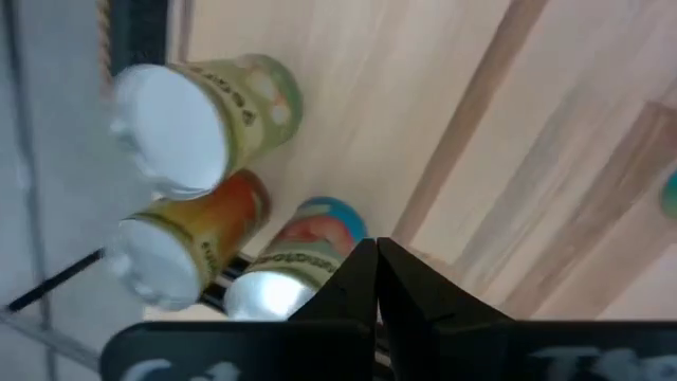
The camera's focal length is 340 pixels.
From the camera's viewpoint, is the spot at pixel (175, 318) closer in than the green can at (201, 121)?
no
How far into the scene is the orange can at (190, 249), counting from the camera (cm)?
20.0 centimetres
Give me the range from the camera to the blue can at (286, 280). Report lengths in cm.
18.9 centimetres
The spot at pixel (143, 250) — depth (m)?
0.208 metres
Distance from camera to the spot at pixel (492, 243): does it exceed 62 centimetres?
no
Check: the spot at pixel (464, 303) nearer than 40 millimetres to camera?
no
